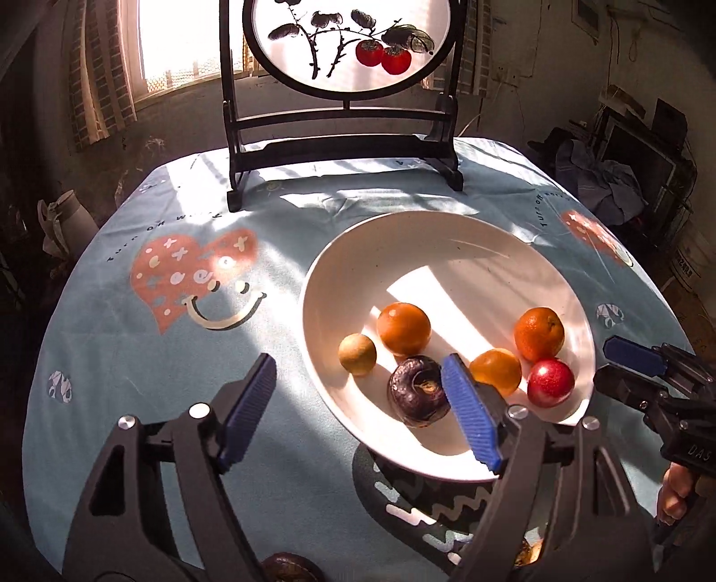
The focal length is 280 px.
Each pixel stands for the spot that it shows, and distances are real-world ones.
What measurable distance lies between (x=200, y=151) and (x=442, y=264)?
99.0 cm

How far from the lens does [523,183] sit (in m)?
0.427

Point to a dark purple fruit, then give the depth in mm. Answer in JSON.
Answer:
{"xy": [415, 392], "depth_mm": 157}

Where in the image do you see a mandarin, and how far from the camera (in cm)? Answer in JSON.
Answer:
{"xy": [538, 334], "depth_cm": 17.7}

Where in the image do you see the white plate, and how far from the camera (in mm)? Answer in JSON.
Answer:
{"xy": [447, 233], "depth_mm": 285}

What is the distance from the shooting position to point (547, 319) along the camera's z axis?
0.178m

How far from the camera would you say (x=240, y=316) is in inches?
8.76

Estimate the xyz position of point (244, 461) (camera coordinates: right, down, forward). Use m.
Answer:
(-0.075, 0.117, 0.143)

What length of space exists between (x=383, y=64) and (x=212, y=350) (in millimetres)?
411

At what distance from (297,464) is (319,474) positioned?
0.051 feet

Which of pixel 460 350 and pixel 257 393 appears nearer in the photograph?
pixel 257 393

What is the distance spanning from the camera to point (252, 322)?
0.220 meters

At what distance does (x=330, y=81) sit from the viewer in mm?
318

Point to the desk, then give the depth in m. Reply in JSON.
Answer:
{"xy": [134, 358], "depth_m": 0.176}

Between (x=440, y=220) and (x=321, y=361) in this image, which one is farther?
(x=440, y=220)

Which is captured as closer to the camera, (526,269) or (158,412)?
(158,412)

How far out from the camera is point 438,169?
1.467 ft

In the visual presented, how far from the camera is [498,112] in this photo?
36.01 inches

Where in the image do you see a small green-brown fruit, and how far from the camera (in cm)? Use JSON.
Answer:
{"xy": [356, 353], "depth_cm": 16.8}

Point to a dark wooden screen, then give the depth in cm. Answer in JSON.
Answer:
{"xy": [344, 148], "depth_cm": 39.4}

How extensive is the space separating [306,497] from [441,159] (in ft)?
1.626

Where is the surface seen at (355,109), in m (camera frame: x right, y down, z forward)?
(-0.003, -0.260, 0.351)

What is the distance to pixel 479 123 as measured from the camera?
0.935 m
